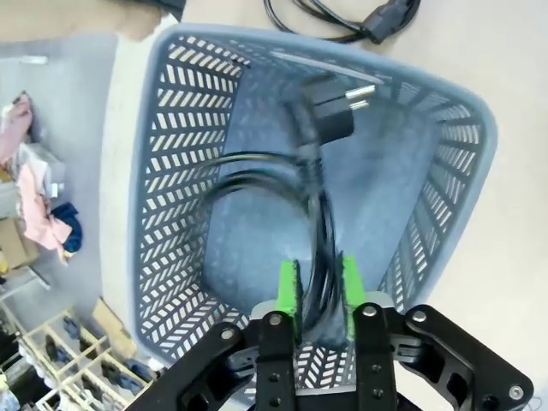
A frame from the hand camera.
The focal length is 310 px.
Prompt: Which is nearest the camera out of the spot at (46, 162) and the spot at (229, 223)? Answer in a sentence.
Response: It's the spot at (229, 223).

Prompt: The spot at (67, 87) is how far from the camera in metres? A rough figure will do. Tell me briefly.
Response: Maybe 1.7 meters.

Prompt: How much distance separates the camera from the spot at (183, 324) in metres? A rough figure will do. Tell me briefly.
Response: Somewhere near 0.3 meters.

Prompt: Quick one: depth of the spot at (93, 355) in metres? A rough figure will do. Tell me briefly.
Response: Approximately 2.2 meters.

